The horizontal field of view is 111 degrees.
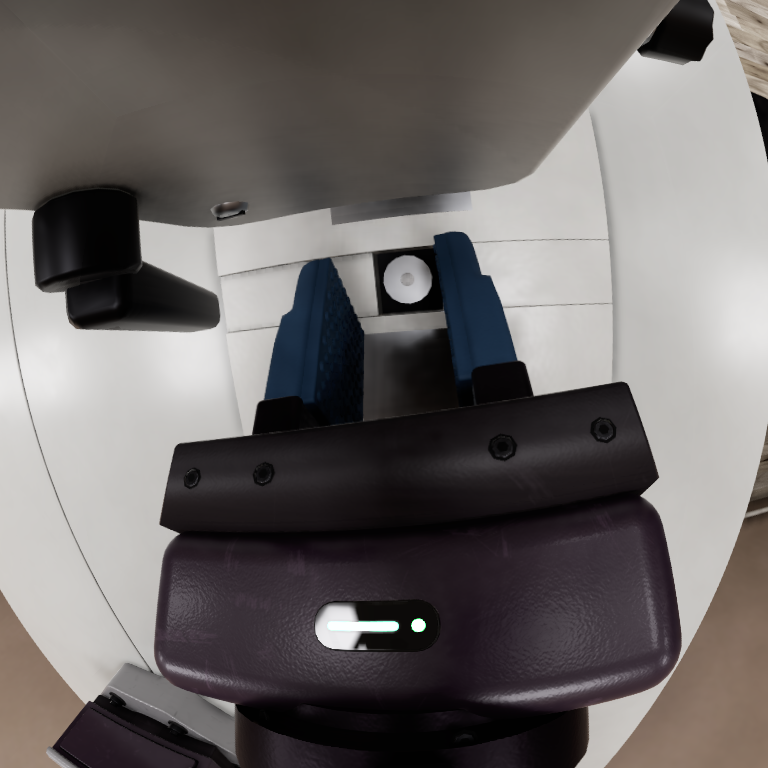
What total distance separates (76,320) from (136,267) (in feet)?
0.04

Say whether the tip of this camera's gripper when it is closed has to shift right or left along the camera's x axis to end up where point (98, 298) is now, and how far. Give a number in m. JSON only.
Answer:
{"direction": "left", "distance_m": 0.042}

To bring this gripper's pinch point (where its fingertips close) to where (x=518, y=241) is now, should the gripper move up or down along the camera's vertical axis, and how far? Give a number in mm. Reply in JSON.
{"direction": "up", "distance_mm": 28}

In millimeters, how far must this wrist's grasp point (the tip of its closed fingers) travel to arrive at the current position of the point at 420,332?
42

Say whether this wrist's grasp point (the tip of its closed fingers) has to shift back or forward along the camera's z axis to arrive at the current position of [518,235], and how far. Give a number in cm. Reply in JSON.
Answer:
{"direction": "forward", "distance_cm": 2.2}

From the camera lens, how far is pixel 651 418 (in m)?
0.17

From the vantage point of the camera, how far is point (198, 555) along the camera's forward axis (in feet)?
0.21

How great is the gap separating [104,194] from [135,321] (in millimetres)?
20

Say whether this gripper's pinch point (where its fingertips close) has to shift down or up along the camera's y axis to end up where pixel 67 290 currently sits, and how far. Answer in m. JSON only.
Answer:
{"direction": "down", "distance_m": 0.018}

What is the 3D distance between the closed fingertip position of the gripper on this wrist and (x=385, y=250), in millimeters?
42

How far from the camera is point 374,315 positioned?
0.558 ft

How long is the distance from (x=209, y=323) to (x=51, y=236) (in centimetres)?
5.5

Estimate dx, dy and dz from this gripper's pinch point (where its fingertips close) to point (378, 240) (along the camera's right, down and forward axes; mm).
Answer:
(-6, -29, 32)

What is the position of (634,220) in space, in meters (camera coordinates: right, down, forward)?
(0.119, -0.078, 0.151)

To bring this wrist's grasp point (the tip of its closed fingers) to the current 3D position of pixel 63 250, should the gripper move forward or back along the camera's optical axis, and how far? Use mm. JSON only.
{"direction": "back", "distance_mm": 94}

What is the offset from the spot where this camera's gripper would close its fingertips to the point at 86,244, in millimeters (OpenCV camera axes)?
(-38, 15, -93)

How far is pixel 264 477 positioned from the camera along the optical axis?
0.07m

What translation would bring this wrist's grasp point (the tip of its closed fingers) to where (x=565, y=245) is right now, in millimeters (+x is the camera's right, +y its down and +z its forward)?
(73, -27, 20)

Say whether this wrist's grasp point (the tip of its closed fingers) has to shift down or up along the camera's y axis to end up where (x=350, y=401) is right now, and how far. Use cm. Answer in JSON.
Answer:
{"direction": "down", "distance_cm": 3.6}

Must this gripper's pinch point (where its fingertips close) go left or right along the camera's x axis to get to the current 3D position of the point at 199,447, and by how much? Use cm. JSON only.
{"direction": "left", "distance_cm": 4.3}
